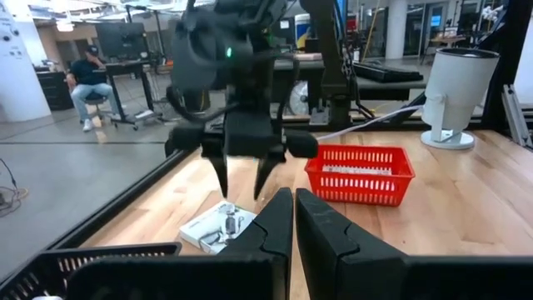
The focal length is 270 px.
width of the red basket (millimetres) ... 151
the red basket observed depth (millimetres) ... 399
